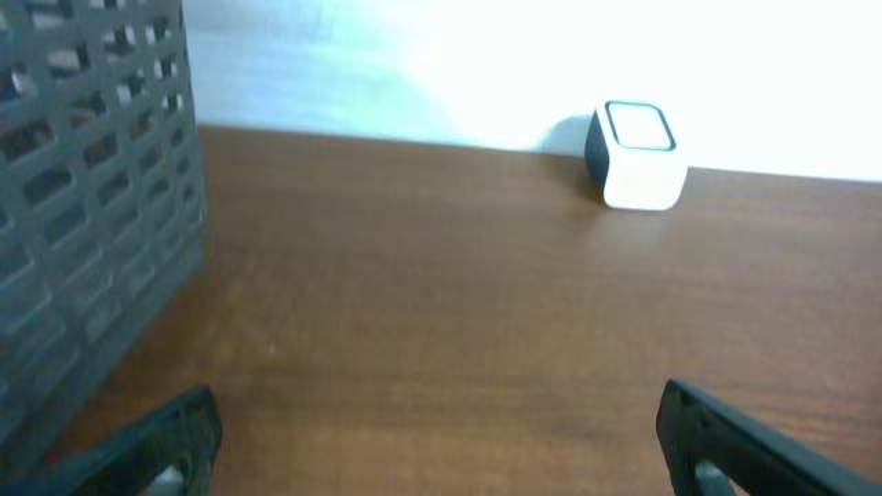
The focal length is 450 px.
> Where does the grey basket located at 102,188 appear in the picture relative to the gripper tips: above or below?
above
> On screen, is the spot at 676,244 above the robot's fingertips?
yes
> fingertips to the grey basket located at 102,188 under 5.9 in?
no
